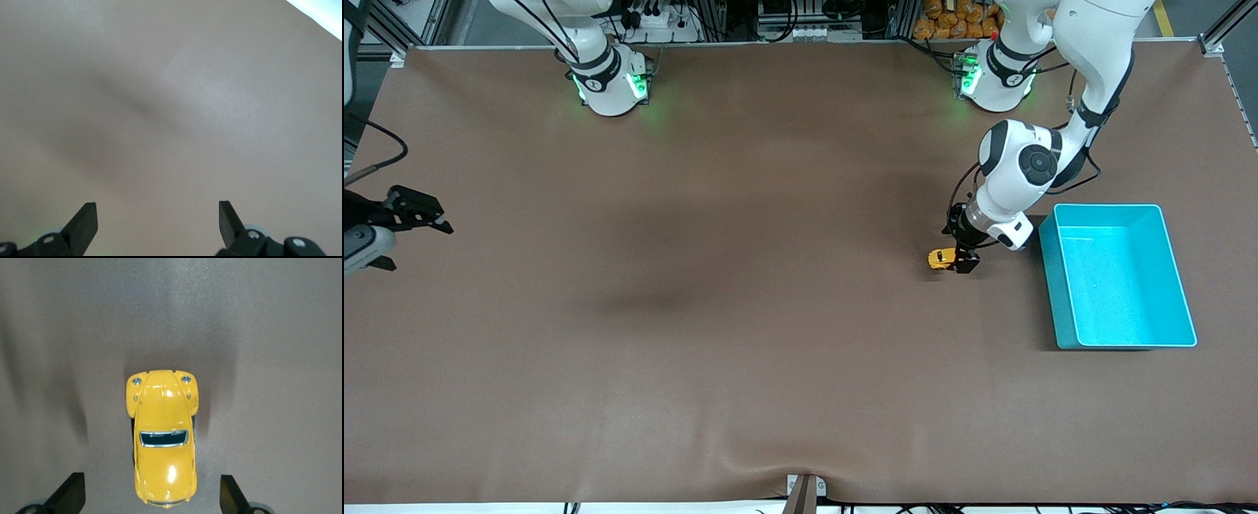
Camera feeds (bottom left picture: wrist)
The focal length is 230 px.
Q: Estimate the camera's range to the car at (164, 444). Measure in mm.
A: The car at (164, 444) has a depth from the camera of 140 mm.
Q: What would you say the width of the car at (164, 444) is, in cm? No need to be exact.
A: In reality, the car at (164, 444) is 4 cm wide.
